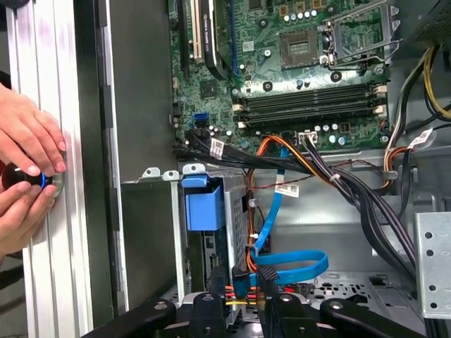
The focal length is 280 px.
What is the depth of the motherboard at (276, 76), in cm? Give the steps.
True span ≈ 24.8 cm
Edges: (173, 76), (387, 76)
Apparent span = 387 - 173 = 214 px
Depth = focal length · true span / apparent span = 280 · 24.8 / 214 = 32.4 cm
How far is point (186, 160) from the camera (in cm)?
35.3
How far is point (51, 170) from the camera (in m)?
0.401
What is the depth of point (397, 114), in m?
0.287
